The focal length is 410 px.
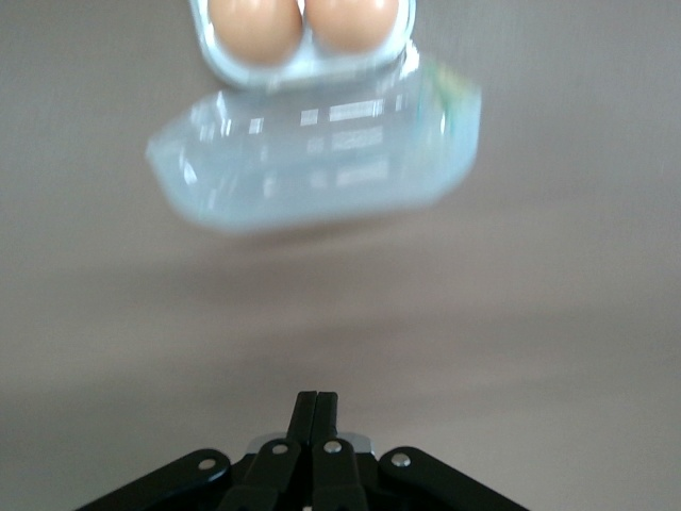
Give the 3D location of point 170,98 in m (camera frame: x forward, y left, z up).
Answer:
(0.219, 0.093, 0.087)

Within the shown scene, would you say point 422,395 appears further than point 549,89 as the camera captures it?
Yes

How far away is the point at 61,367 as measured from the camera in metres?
0.258

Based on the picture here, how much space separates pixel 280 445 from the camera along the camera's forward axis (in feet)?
0.390

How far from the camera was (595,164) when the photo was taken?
0.228 meters

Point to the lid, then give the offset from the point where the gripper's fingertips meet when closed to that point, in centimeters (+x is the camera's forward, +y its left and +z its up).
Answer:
[316, 159], offset (6.2, 0.5, 11.8)

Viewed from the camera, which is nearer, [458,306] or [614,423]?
[458,306]

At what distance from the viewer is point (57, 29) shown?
211 millimetres

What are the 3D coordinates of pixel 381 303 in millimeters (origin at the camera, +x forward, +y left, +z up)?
(248, -23, -26)

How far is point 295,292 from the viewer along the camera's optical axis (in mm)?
246

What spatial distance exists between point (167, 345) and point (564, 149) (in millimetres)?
259

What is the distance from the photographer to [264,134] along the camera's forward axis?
0.224 m

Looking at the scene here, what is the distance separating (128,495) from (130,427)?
20.1 cm

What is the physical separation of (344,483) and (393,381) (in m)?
0.170

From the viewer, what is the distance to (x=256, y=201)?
0.762 ft

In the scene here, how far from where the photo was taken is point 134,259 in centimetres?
24.1

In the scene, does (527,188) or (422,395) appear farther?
(422,395)

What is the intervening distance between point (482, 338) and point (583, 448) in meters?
0.110
